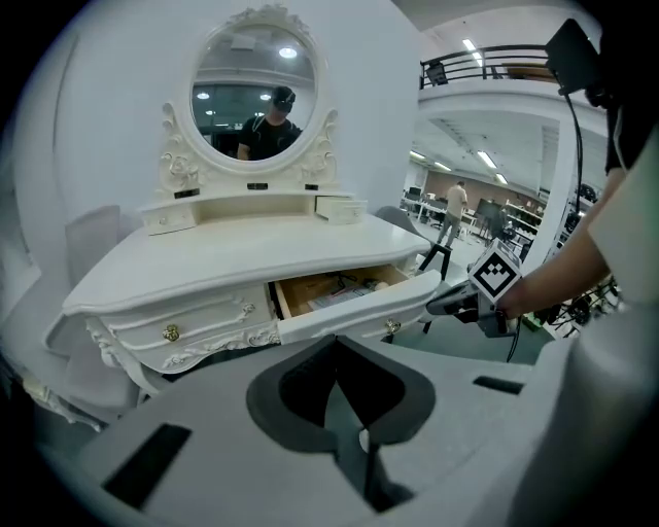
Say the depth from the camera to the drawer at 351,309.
Looks like 238 mm.
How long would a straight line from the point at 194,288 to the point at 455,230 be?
Close to 4422 mm.
